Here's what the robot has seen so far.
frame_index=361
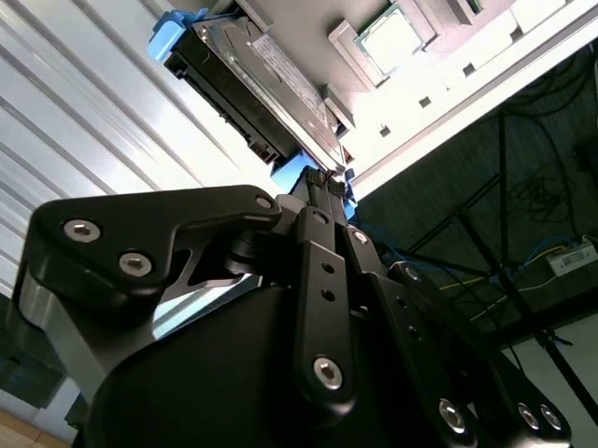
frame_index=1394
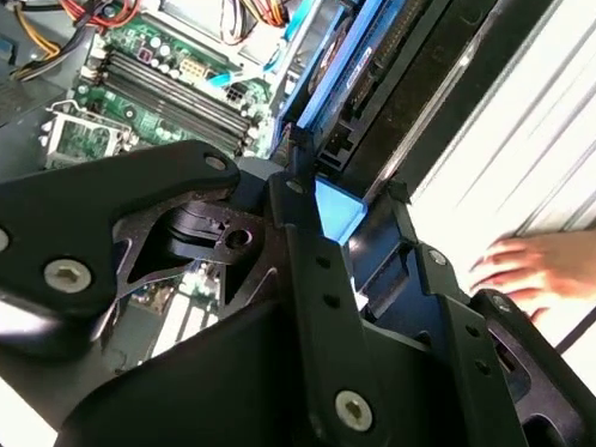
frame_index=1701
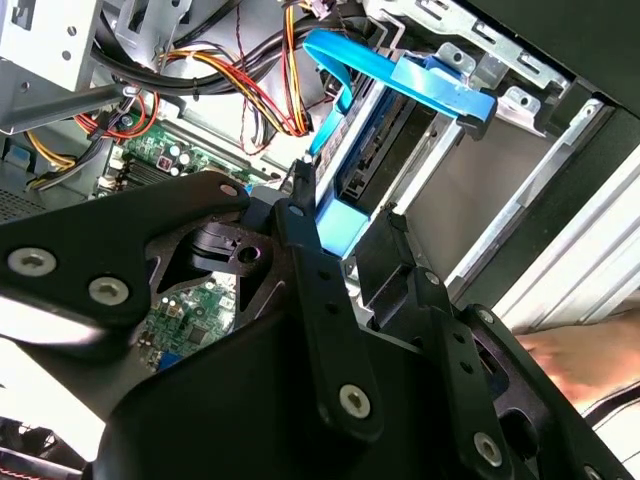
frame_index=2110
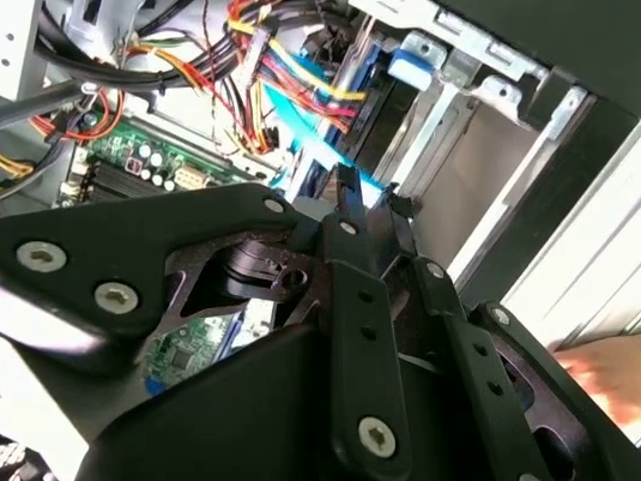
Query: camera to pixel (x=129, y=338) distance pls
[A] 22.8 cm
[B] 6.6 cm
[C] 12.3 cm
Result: [B]
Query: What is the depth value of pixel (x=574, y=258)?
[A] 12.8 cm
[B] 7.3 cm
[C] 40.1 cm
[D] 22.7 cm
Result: [C]
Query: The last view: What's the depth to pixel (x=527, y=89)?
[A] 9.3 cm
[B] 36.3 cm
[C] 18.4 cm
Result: [C]
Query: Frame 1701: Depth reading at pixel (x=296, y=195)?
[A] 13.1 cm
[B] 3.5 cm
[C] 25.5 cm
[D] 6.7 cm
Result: [A]
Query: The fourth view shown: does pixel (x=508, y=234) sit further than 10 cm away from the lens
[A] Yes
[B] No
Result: [A]
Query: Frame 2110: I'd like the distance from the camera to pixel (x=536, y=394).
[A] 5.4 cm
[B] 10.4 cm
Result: [B]
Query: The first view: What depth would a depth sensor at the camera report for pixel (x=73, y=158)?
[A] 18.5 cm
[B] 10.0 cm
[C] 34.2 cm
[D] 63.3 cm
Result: [C]
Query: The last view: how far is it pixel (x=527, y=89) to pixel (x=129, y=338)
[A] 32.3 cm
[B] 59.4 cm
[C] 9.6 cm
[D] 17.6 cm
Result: [D]
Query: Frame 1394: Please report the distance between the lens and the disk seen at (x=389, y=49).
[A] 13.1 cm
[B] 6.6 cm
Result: [A]
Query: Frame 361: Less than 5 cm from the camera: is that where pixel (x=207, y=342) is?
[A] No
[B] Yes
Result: [A]
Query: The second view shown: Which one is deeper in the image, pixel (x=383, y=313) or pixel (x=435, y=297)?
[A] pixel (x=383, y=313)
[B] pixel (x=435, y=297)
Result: [A]
